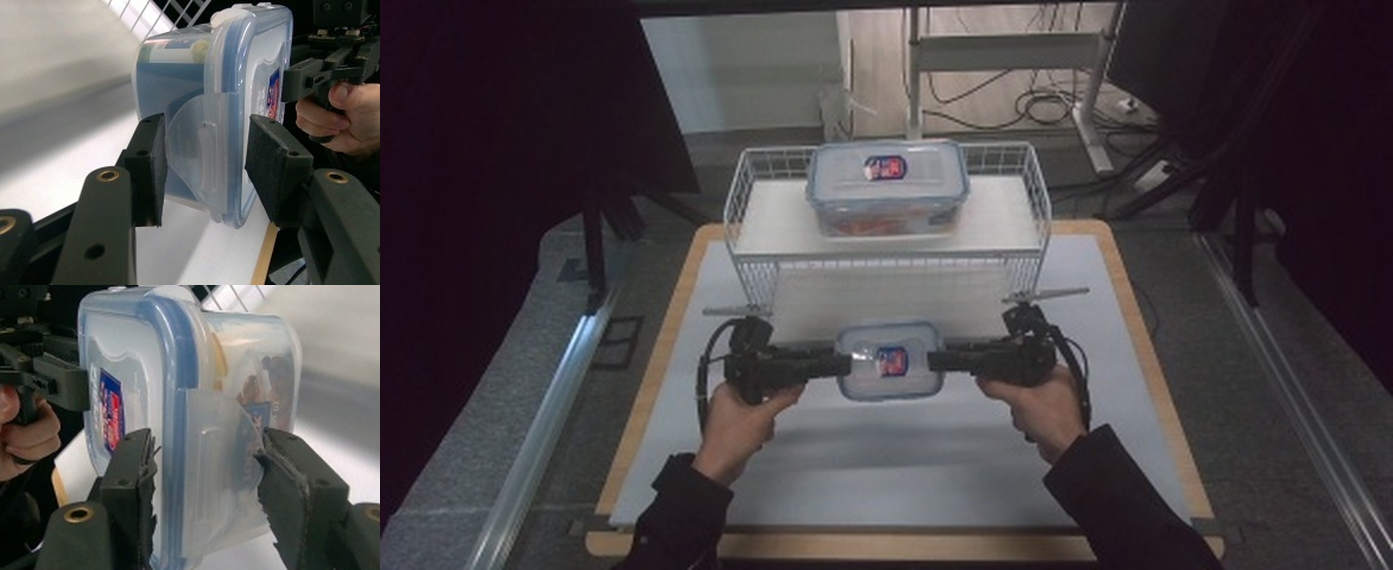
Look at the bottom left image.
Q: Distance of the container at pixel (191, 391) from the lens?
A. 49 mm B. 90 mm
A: B
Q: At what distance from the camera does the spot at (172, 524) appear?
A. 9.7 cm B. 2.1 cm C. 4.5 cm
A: A
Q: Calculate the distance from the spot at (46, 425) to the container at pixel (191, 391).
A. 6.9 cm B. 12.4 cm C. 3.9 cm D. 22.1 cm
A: D
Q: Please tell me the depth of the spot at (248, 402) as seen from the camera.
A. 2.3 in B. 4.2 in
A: B
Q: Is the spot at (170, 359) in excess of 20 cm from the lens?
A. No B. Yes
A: A
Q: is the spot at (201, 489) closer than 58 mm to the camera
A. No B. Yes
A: A
